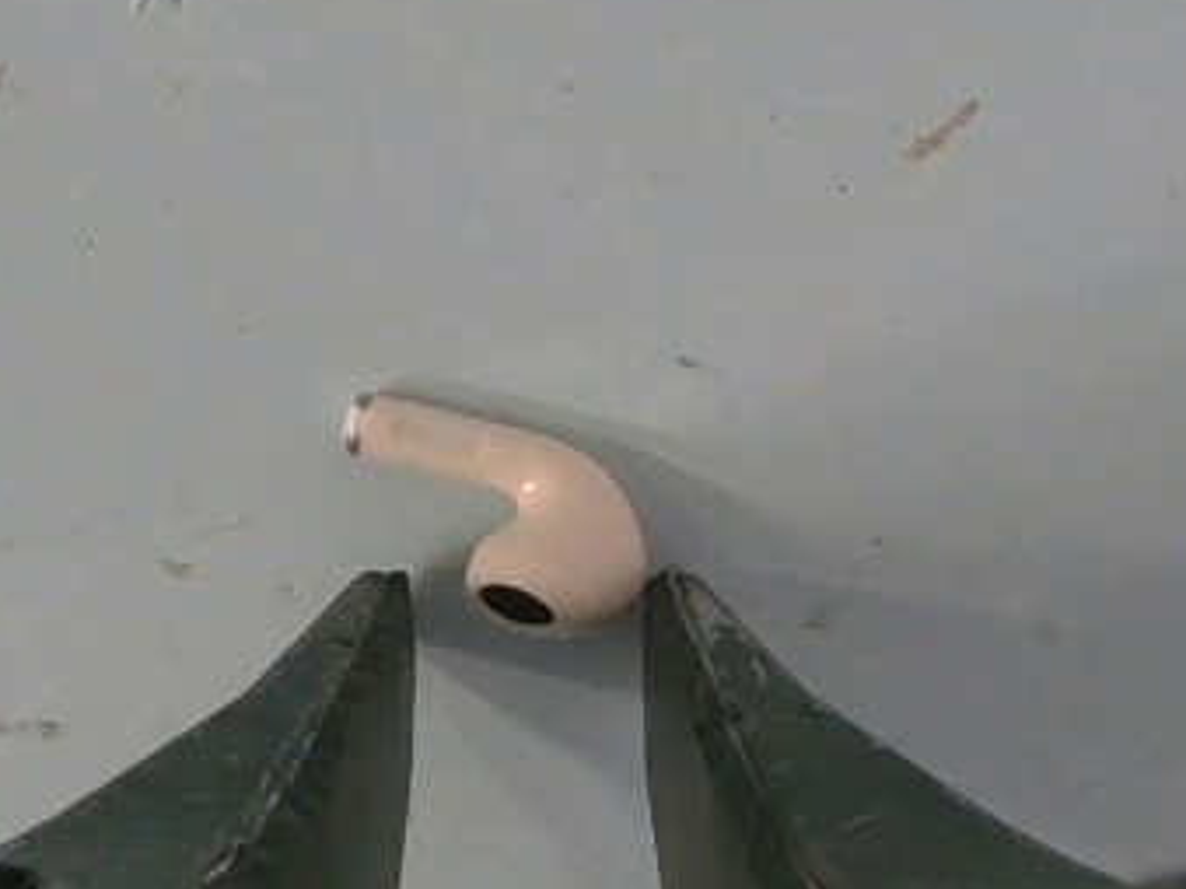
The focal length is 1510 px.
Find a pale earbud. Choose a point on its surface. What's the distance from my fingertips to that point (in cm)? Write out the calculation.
Where the fingertips would meet: at (525, 603), depth ≈ 14.9 cm
Pale earbud: at (523, 523), depth ≈ 14.5 cm
Forward = object depth - fingertip depth = 14.5 - 14.9 = -0.4 cm
Right of the fingertips ≈ 0.0 cm
Down from the fingertips ≈ -0.8 cm
Straight-line distance = √(forward² + right² + down²) = √((-0.4)² + 0.0² + (-0.8)²) = 0.9 cm
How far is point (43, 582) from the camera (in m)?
0.15
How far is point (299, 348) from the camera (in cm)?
14.3
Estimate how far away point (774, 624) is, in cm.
15.2
